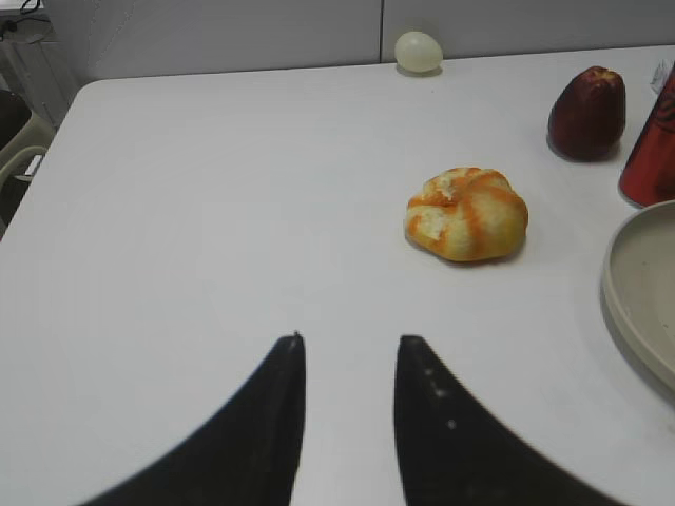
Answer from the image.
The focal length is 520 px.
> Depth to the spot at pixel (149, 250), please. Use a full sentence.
The spot at pixel (149, 250) sits 17.3in from the camera.
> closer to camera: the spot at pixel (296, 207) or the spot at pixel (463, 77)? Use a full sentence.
Looking at the spot at pixel (296, 207) and the spot at pixel (463, 77), what sits nearer the lens is the spot at pixel (296, 207).
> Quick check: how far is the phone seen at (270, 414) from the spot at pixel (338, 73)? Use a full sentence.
I don't see any phone in this image.
